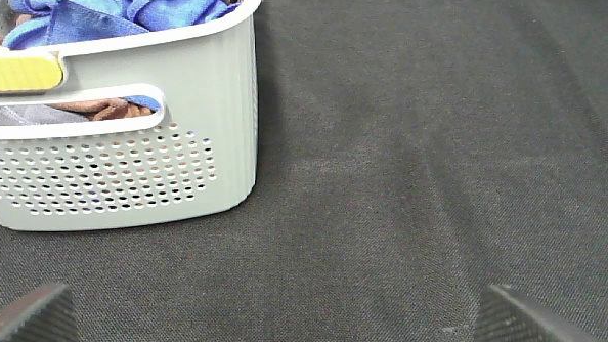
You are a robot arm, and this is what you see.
**Question:** If you stood in front of the camera looking at it, would the yellow strip at (4, 72) be on your left?
(A) yes
(B) no
**Answer:** (B) no

**Question:** Someone told to hand over the left one of the yellow strip at (4, 72) and the black woven covering at (384, 169), as seen in this photo, gives the yellow strip at (4, 72). Was that wrong?
(A) no
(B) yes
**Answer:** (A) no

**Question:** Which border of the image, right or left, is nearer to the brownish cloth at (106, 108)?
(A) right
(B) left
**Answer:** (B) left

**Question:** To line up the gripper with the black woven covering at (384, 169), which way, right or left, should the gripper be moved in the camera's view?
(A) right
(B) left
**Answer:** (A) right

